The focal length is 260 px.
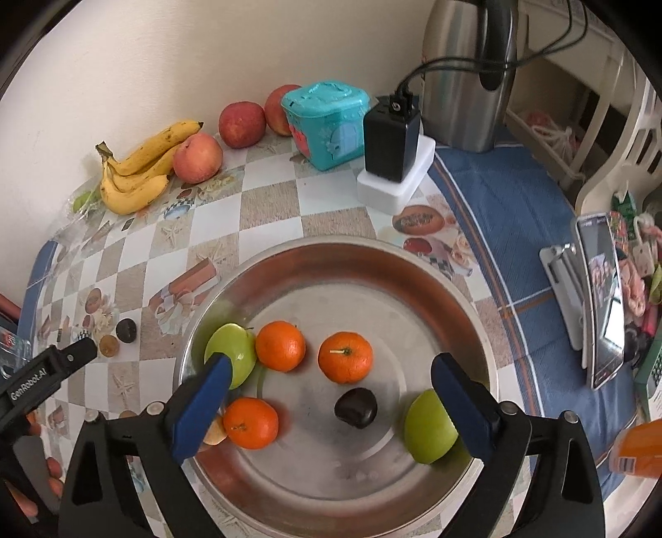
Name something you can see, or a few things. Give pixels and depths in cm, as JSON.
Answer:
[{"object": "dark plum", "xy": [356, 408], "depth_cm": 15.1}, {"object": "steel bowl", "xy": [290, 265], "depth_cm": 20.2}]

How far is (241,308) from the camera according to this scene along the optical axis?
0.201 metres

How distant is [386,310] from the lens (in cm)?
19.6

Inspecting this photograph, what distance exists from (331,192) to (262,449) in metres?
0.252

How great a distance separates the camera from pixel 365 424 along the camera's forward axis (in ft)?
0.487

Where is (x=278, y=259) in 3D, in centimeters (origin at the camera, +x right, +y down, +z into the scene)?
(-4.1, -2.0, 19.7)

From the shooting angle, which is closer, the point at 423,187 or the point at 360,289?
the point at 360,289

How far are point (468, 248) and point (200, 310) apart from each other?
0.241m

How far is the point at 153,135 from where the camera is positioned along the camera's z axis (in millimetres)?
325

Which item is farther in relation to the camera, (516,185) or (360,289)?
(516,185)

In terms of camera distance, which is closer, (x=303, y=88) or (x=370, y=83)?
(x=303, y=88)

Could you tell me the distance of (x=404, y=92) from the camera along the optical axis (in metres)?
0.146

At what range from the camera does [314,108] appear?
20.2 centimetres

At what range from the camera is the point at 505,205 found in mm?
229

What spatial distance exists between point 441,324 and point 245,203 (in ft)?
0.770

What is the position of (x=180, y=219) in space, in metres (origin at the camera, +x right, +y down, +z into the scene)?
(-0.190, -0.082, 0.275)

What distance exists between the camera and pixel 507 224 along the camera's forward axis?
0.715 ft

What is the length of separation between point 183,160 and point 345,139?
0.683ft
